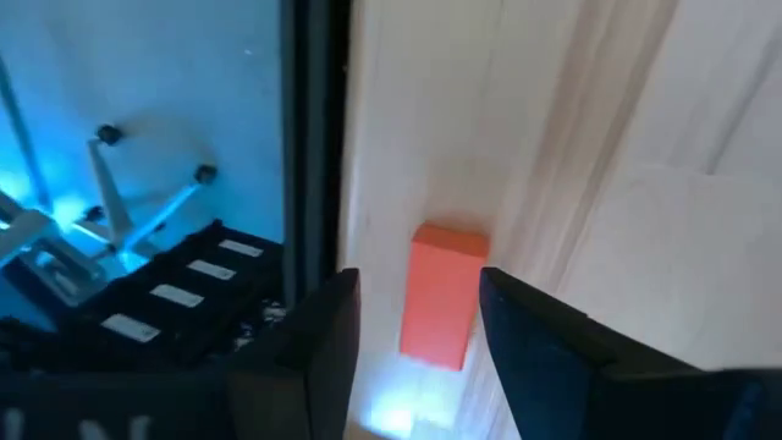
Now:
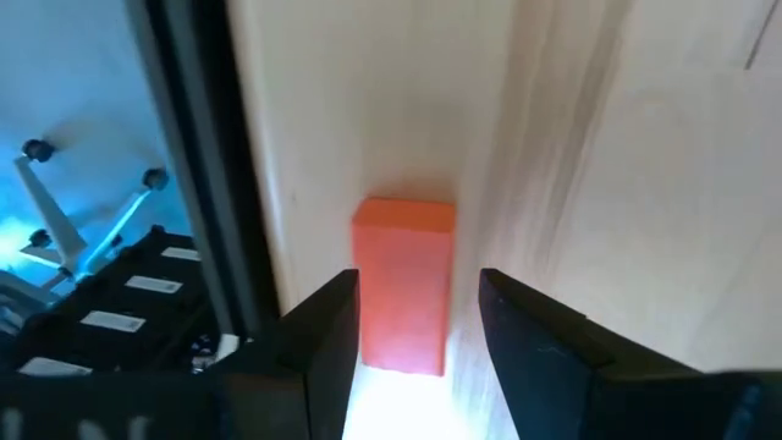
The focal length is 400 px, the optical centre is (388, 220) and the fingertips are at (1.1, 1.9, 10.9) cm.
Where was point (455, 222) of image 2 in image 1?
[489, 250]
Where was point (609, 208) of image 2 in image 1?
[606, 256]
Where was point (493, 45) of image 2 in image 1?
[531, 131]
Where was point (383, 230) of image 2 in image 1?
[434, 249]
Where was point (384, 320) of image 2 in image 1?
[422, 320]
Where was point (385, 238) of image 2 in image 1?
[435, 256]
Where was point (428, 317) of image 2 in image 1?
[459, 319]
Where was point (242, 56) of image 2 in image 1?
[350, 114]
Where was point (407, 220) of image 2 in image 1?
[453, 243]
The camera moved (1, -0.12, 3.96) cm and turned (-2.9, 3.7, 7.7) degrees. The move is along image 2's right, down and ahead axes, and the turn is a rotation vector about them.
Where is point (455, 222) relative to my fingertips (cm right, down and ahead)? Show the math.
Match in image 1: (489, 250)
Lens distortion: small
Corrected for the turn = (489, 250) rotated by (2.9, -3.7, -7.7) degrees = (464, 218)
Parallax in x = 464 − 455 = 9 px, too small to triangulate
Depth ≈ 11.8 cm
Right of the camera = (x − centre x) × depth ÷ focal length = (455 − 388) × 11.8 ÷ 400 = 2.0 cm
Down from the camera = (y − centre y) × depth ÷ focal length = (222 − 220) × 11.8 ÷ 400 = 0.1 cm
Offset = (right, down, depth) − fingertips = (2.0, 0.1, 11.8) − (1.1, 1.9, 10.9) = (0.9, -1.8, 0.9) cm
Between the fingers? maybe
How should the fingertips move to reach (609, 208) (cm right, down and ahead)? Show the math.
Match in image 1: (606, 256)
Lens distortion: small
Corrected for the turn = (606, 256) rotated by (2.9, -3.7, -7.7) degrees = (575, 208)
Parallax in x = 575 − 609 = -34 px
Pixels from centre = 575 − 388 = 187 px
Depth = (focal length × move right − pixels from centre × move ahead) ÷ parallax = (400 × 1 − 187 × 3.96) ÷ (-34) = (400 − 740.52) ÷ (-34) = -340.52 ÷ (-34) = 10.0 cm
Right of the camera = (x − centre x) × depth ÷ focal length = (609 − 388) × 10.0 ÷ 400 = 5.5 cm
Down from the camera = (y − centre y) × depth ÷ focal length = (208 − 220) × 10.0 ÷ 400 = -0.3 cm
Offset = (right, down, depth) − fingertips = (5.5, -0.3, 10.0) − (1.1, 1.9, 10.9) = (4.4, -2.2, -0.9) cm
Between the fingers? no
